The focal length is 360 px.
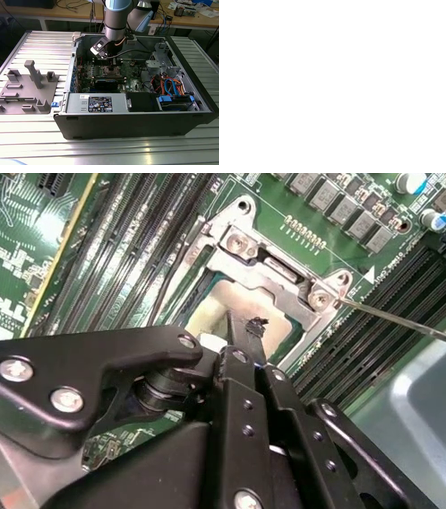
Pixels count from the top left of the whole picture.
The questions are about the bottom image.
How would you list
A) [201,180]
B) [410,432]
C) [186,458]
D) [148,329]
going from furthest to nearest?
[410,432] → [201,180] → [148,329] → [186,458]

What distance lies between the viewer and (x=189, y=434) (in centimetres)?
8.2

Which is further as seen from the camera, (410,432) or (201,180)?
(410,432)

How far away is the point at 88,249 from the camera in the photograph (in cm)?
15.0

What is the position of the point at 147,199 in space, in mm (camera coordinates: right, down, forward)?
(-30, -56, 143)

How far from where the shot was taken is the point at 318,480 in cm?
7.8

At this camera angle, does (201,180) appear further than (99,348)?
Yes

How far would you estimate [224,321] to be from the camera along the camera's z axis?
159 mm

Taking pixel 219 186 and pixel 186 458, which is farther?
pixel 219 186

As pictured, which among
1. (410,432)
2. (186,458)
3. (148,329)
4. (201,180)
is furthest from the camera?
(410,432)

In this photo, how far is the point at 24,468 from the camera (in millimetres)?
61

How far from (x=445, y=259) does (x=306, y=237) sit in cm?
5.9

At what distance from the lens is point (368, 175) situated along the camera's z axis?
0.144 m

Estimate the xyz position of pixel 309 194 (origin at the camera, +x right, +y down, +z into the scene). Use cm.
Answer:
(3.5, -5.9, 14.5)

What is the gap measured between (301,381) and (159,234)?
0.104m

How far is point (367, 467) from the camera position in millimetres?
101

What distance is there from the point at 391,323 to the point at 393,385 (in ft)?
0.123

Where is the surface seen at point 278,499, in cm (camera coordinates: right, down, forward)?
(1.2, 3.5, 7.6)

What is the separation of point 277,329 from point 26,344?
115 millimetres

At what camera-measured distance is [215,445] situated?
7.5 cm

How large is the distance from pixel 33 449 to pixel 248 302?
114 millimetres

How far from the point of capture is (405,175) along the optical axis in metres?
0.140

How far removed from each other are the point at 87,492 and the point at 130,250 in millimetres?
116
